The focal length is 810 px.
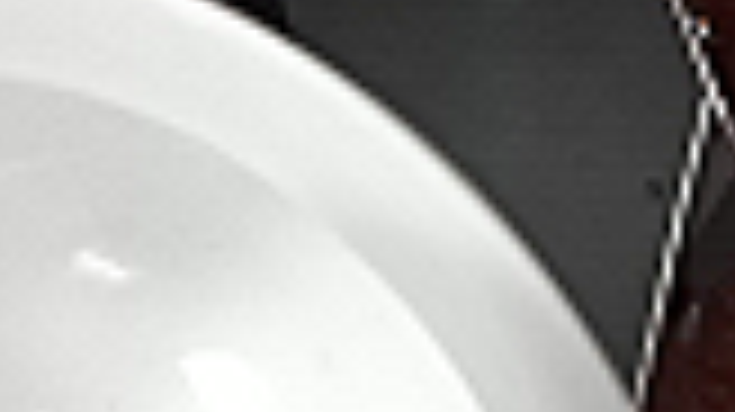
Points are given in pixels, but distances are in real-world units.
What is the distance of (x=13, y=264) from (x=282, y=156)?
0.07 meters

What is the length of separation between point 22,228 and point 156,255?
2.7 cm

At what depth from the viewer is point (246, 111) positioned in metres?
0.13

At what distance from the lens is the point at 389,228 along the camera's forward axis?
126mm

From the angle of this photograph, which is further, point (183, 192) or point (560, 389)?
point (183, 192)

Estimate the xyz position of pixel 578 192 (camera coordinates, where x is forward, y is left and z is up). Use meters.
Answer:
(0.426, -0.113, 0.007)

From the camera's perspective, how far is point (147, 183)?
0.509ft

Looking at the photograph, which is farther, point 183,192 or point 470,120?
point 470,120

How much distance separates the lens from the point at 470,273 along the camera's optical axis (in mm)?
122

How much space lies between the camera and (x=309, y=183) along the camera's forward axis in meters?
0.13

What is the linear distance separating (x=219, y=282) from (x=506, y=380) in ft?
0.22

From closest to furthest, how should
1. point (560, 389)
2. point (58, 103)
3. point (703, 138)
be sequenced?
point (560, 389) < point (58, 103) < point (703, 138)

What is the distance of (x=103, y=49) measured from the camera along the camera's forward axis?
0.442 feet

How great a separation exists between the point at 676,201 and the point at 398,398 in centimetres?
29.1

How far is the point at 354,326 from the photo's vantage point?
0.532ft

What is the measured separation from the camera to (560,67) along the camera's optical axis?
43.5 cm

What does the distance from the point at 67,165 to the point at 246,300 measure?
1.68 inches

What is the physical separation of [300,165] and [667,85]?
0.33 m

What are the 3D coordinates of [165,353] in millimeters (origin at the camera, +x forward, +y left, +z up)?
(172, 41, -30)

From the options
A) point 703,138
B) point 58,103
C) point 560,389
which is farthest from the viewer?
point 703,138

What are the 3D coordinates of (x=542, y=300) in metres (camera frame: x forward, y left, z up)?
(0.119, -0.026, -0.014)

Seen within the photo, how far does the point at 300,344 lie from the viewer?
0.17 metres

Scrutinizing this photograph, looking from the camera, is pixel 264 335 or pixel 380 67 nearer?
pixel 264 335
